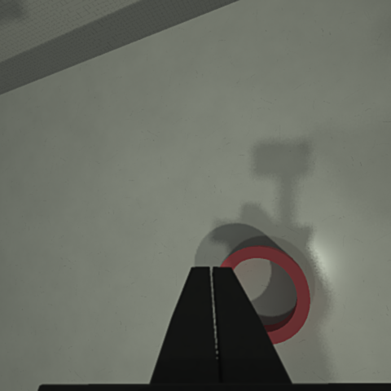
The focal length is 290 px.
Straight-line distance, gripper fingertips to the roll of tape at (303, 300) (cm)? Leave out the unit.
22.3
